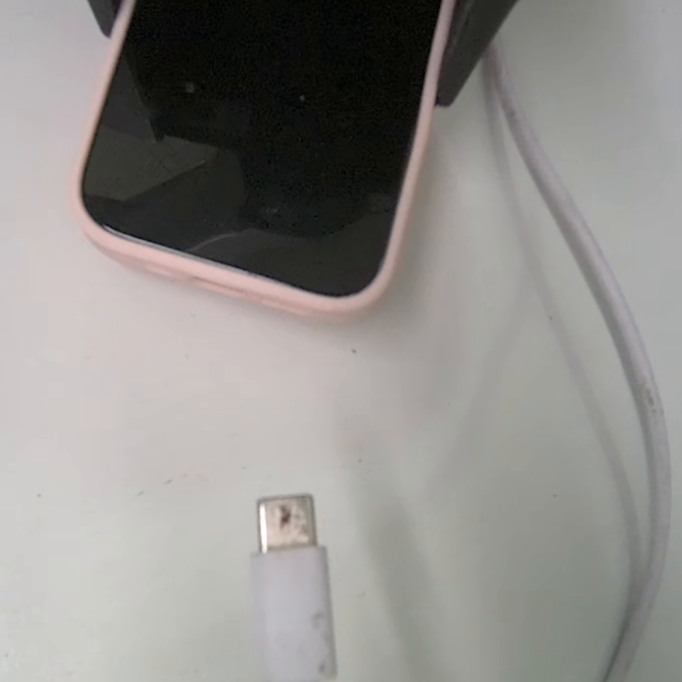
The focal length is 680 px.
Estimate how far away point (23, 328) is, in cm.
16.0
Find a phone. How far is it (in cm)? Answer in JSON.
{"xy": [261, 123], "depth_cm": 15.5}
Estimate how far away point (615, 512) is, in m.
0.198
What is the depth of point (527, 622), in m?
0.187
